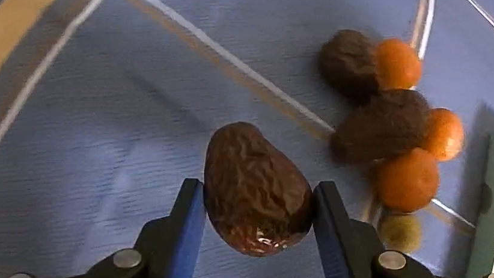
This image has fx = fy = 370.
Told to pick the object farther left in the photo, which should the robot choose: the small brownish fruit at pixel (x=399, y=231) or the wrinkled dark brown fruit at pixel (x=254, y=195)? the wrinkled dark brown fruit
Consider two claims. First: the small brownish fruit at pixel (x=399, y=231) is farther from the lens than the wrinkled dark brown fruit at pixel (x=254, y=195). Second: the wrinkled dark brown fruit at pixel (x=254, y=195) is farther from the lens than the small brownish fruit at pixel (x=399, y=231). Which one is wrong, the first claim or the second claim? the second claim
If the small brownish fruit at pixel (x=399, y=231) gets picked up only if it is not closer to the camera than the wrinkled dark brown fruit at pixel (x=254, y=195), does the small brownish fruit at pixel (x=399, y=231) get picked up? yes
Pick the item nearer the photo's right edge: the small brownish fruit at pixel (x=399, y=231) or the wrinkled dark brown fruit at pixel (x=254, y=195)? the small brownish fruit
